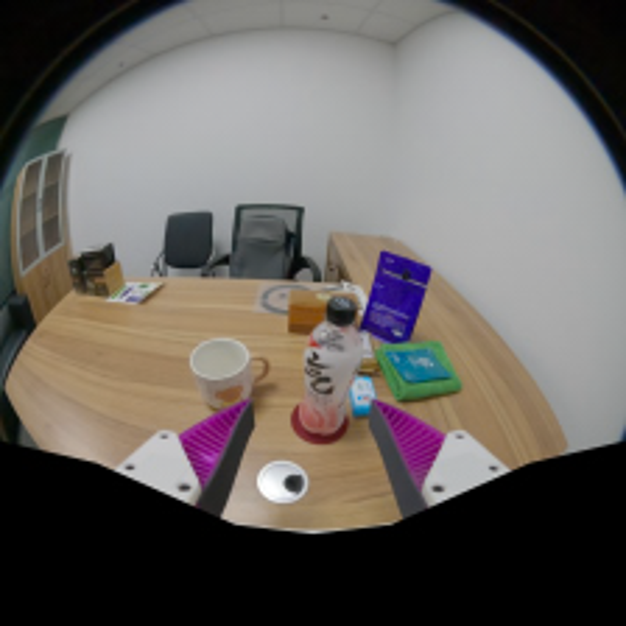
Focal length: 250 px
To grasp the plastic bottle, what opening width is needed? about 5.4 cm
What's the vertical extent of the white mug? about 9.0 cm
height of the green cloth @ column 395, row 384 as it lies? about 2.4 cm
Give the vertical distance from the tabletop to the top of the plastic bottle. about 21.5 cm
